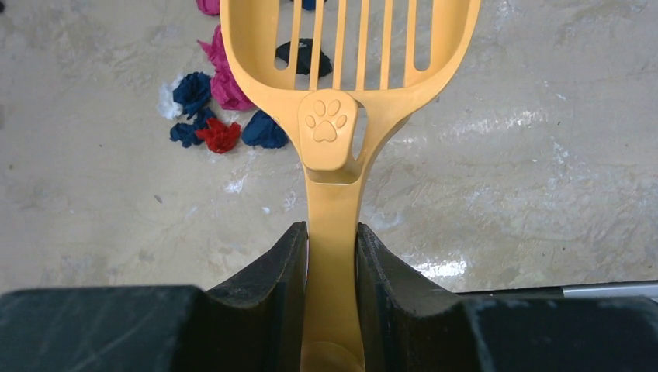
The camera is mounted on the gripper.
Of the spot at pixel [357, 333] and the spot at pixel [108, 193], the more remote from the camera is the spot at pixel [108, 193].
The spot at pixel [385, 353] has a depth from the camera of 6.2 centimetres.
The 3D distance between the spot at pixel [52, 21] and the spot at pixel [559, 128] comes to 64.5 centimetres.
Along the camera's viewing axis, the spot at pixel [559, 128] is 30.8 centimetres out.
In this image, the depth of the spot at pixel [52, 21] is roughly 46.3 centimetres.
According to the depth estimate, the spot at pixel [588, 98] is 30.1 centimetres from the camera.
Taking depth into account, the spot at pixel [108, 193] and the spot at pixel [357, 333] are 45.1 centimetres apart.
